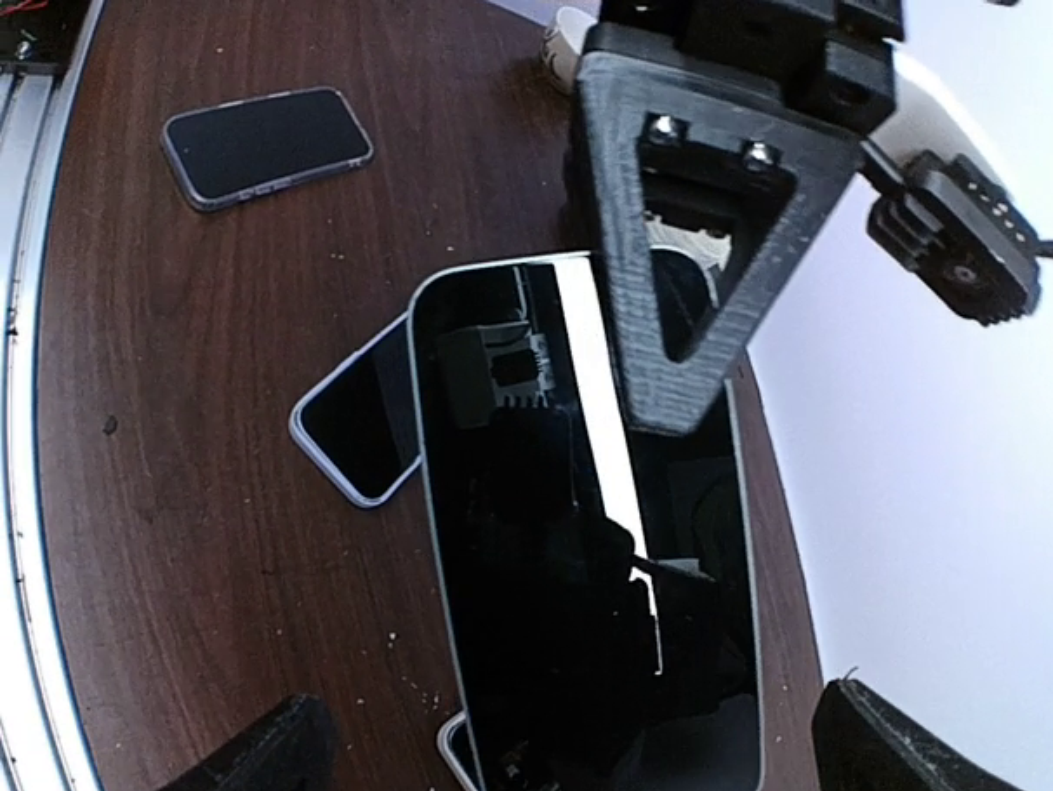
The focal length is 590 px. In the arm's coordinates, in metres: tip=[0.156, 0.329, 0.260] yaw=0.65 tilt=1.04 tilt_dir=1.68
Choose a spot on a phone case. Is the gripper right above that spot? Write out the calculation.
Phone case: at (205, 204)
Going straight down, the gripper lands at: (466, 714)
Gap right in the image ≈ -0.091 m
Gap up in the image ≈ 0.257 m
Image right, in the arm's axes = (cos(yaw), sin(yaw)) = (cos(0.65), sin(0.65)) = (0.796, 0.605)
Image up, in the arm's axes = (-sin(yaw), cos(yaw)) = (-0.605, 0.796)
Move = gap right · image right + gap up · image up = -0.091 · (0.796, 0.605) + 0.257 · (-0.605, 0.796) = (-0.228, 0.150) m
New position = tip + move = (0.156, 0.329) + (-0.228, 0.150) = (-0.072, 0.479) m
Distance to move = √((-0.228)² + 0.150²) = 0.273 m
Lined up (within 0.02 m)? 0.273 ≥ 0.02, so no
